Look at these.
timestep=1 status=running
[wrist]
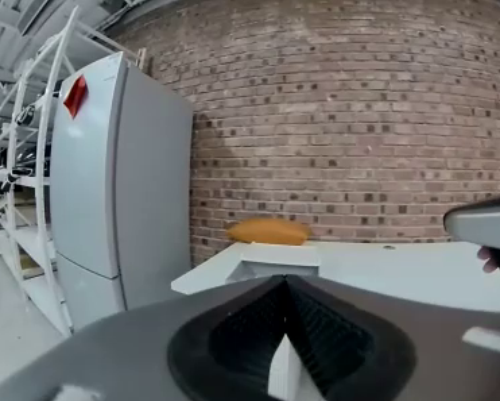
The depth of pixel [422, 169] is 80.5 centimeters.
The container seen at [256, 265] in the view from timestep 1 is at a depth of 63.8 centimeters.
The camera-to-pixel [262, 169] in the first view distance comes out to 110.2 centimeters.
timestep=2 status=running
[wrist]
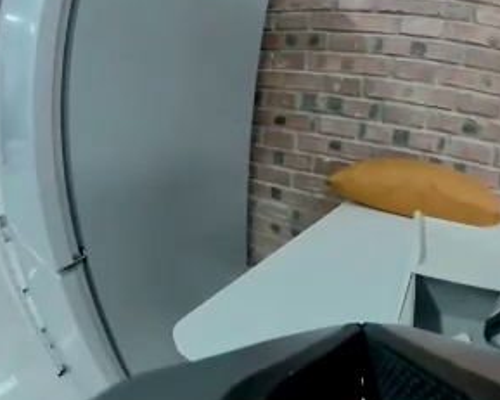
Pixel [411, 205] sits 46.4 centimeters from the camera.
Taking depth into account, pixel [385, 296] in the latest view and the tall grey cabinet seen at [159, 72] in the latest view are 54.5 centimeters apart.
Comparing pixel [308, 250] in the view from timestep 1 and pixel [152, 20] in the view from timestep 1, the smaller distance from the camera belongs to pixel [308, 250] in the view from timestep 1.
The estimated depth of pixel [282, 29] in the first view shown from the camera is 99.0 centimeters.
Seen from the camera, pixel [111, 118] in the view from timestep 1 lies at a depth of 66.3 centimeters.
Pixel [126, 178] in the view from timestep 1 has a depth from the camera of 77.0 centimeters.
